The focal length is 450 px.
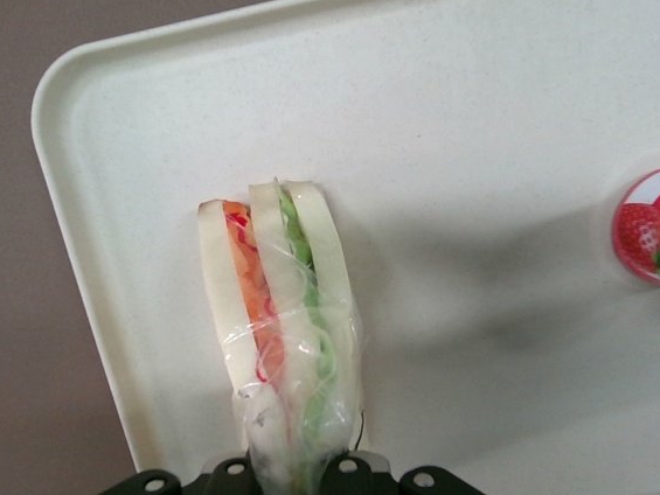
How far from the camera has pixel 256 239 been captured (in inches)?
6.44

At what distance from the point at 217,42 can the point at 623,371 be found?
22.9cm

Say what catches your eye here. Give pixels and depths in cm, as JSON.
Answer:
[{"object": "sandwich", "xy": [283, 328], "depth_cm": 14.3}, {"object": "tray", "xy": [481, 118], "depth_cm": 18.8}]

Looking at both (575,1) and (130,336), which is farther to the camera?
(130,336)

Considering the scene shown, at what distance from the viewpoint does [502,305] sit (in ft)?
0.658

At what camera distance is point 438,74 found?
186 mm

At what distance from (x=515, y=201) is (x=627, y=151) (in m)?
0.049

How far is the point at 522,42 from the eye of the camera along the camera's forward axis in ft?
0.599

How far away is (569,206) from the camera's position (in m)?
0.192

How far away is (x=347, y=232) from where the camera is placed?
0.197m

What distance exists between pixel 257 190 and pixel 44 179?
0.328 ft

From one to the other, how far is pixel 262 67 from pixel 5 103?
0.113 metres

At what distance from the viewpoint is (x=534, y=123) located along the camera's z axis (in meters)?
0.187

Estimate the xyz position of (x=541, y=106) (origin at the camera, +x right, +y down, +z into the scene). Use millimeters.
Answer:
(87, -58, 186)

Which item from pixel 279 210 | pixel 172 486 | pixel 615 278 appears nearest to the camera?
pixel 172 486

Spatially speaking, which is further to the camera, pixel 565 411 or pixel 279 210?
pixel 565 411

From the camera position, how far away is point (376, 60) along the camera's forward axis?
0.186 metres

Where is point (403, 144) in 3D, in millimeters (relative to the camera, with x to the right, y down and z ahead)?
(31, -43, 191)
